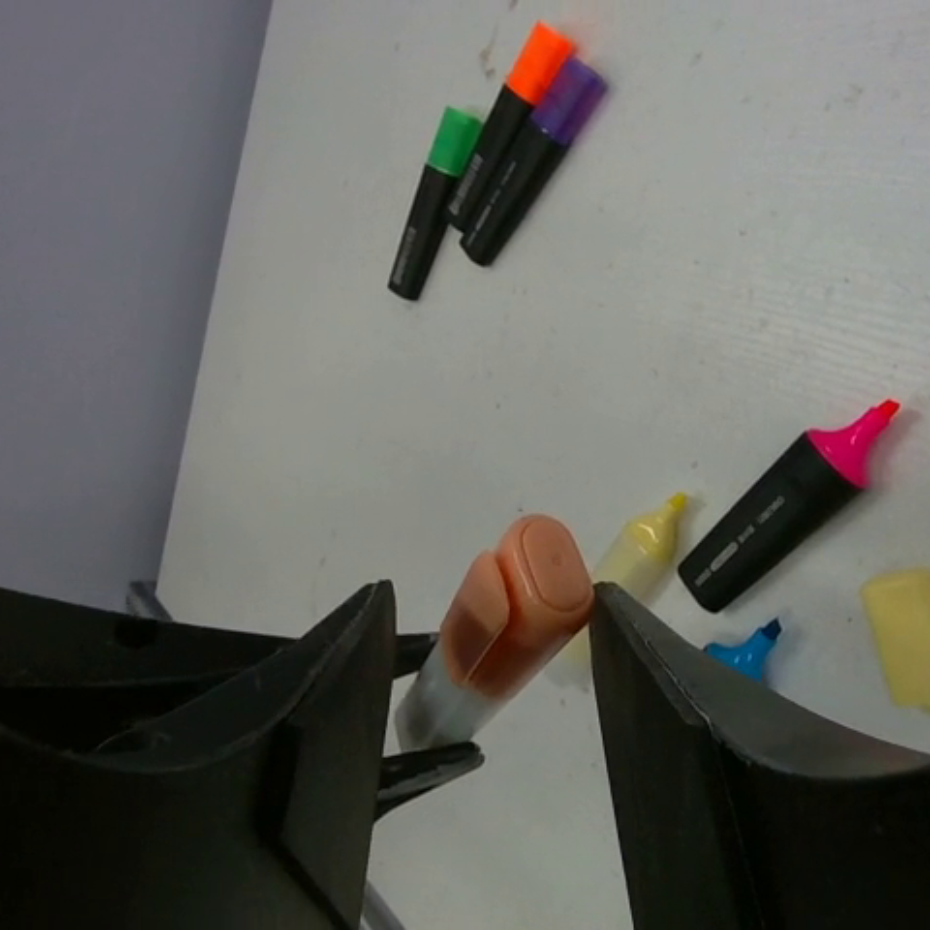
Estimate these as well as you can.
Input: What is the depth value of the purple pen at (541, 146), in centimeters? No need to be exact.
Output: I'd say 36 centimeters.
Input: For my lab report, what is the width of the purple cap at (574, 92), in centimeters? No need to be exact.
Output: roughly 2 centimeters
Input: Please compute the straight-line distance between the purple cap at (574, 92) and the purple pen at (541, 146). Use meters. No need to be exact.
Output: Roughly 0.03 meters.
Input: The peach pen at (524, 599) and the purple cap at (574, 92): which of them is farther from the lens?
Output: Probably the purple cap.
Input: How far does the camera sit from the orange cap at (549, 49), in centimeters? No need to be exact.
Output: Close to 36 centimeters.
